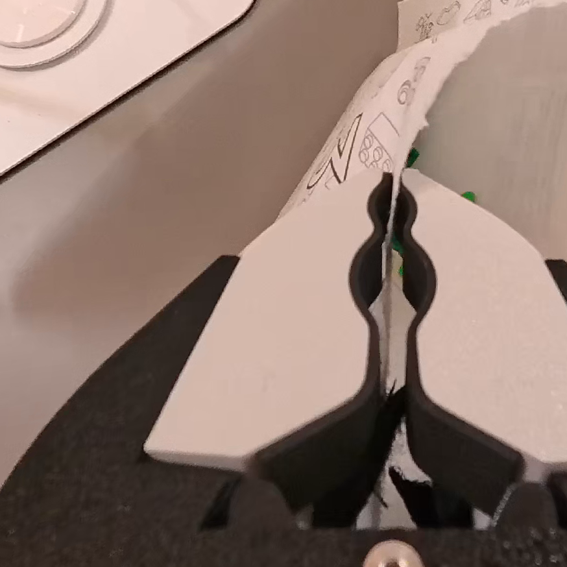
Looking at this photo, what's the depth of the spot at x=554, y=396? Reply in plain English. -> The spot at x=554, y=396 sits about 2.7 inches away.
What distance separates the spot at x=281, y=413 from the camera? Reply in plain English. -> Roughly 2.9 inches.
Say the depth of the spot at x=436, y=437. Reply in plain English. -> I'd estimate 2.8 inches.
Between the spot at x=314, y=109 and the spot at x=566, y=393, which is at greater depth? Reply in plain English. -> The spot at x=314, y=109 sits farther back.
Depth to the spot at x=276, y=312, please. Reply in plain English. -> Depth: 3.4 inches.
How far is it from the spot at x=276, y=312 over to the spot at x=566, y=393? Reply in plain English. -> About 1.8 inches.
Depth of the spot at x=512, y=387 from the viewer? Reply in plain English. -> Its depth is about 2.8 inches.
